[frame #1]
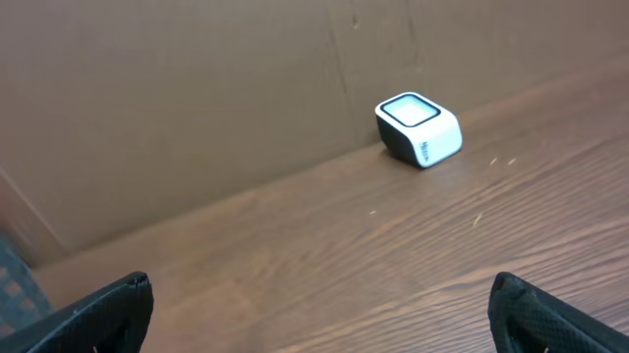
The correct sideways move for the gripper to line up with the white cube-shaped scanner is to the right.
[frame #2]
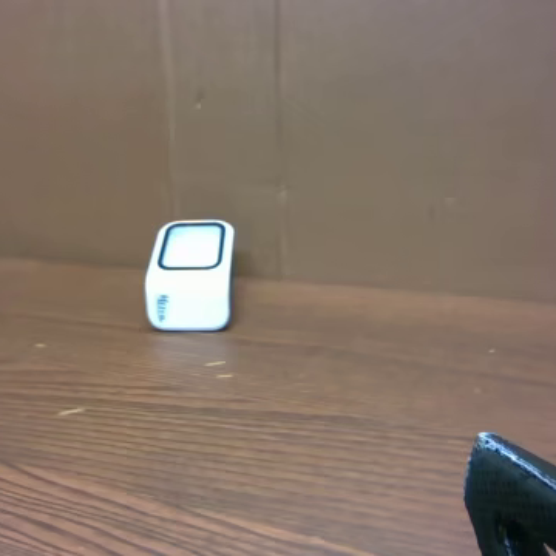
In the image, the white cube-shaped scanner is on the left.
